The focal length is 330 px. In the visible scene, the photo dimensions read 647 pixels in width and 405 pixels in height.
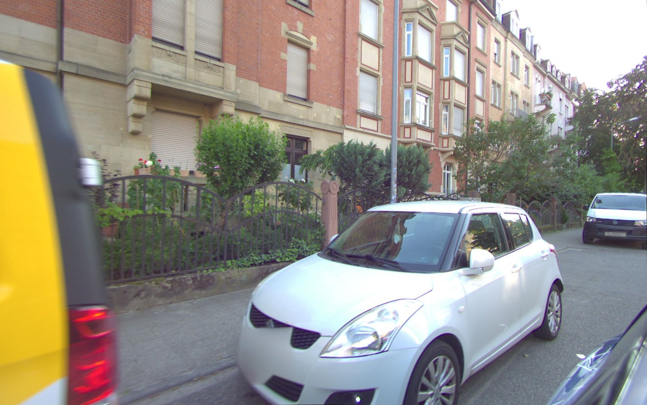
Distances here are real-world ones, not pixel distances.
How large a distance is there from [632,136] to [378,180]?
36.5 m

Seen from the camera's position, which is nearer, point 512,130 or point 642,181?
point 512,130

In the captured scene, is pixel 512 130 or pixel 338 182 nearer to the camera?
pixel 338 182

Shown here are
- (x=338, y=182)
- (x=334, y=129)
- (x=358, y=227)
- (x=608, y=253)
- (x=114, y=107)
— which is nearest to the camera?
(x=358, y=227)

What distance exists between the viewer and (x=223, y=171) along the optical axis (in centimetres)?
538

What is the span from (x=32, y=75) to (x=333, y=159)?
6.69 meters

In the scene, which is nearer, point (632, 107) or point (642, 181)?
point (632, 107)

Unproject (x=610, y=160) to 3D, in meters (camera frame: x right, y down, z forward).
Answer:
(25.86, -3.23, 29.70)

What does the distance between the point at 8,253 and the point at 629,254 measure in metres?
14.1

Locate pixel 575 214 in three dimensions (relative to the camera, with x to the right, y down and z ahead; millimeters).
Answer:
(15758, 925, 20547)

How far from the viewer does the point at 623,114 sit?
31609 mm

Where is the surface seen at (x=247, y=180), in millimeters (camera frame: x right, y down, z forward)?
(-1160, -276, 5411)

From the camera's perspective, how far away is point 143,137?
9.43 meters

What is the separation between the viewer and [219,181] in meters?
5.28

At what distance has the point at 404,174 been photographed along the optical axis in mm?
8084

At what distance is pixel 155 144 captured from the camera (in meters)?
9.87

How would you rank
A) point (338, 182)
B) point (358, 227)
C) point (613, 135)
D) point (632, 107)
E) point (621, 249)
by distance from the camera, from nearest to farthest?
point (358, 227), point (338, 182), point (621, 249), point (632, 107), point (613, 135)

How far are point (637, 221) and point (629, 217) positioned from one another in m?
0.25

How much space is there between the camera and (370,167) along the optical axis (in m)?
7.40

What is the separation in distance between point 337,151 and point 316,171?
266 inches

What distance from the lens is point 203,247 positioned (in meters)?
4.99

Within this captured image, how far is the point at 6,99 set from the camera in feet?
26.0

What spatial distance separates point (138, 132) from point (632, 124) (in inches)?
1592
